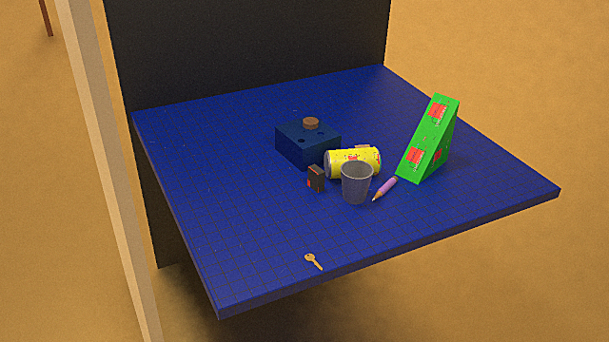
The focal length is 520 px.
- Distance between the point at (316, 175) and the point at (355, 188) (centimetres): 10
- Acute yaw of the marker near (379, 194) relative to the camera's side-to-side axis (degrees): 53
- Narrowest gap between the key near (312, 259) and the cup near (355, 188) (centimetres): 18
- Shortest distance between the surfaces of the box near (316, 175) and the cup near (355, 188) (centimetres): 4
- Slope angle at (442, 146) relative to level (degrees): 88
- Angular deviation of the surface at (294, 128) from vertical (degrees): 90
